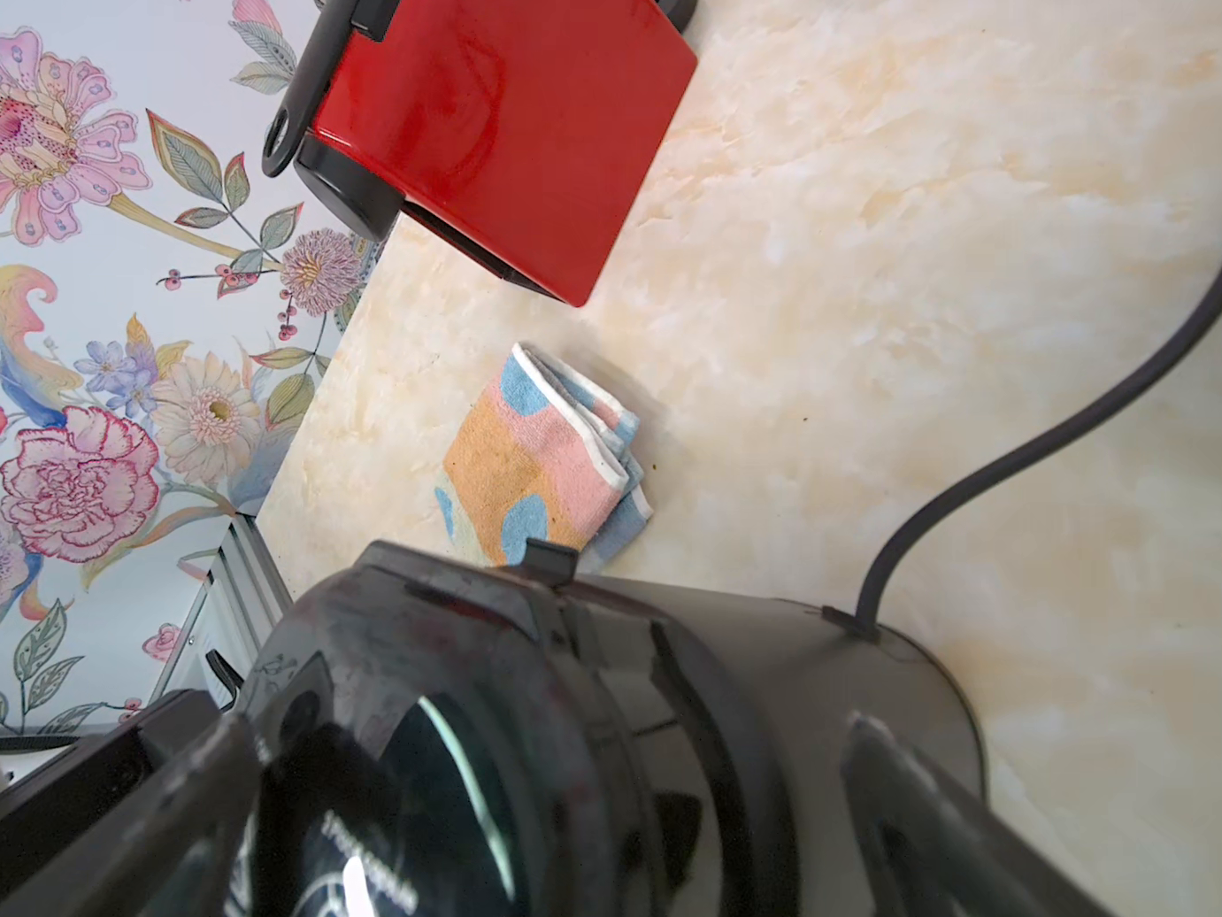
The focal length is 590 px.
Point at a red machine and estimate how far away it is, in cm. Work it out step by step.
Position in the image: (510, 111)
Edge pixels: (324, 3), (655, 155)
Apparent size = √((655 - 324)² + (155 - 3)²) = 364 px
Real size ≈ 21.4 cm
Depth = focal length × real size / apparent size = 590 × 21.4 / 364 = 34.7 cm
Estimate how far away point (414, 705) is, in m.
0.082
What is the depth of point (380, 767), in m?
0.084
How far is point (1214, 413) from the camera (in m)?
0.203
